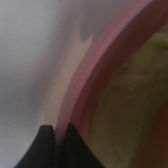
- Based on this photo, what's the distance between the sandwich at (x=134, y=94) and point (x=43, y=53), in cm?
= 4.7
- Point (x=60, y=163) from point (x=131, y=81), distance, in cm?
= 4.8
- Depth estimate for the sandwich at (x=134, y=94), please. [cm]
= 11.7
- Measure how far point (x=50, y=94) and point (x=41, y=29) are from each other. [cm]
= 3.4
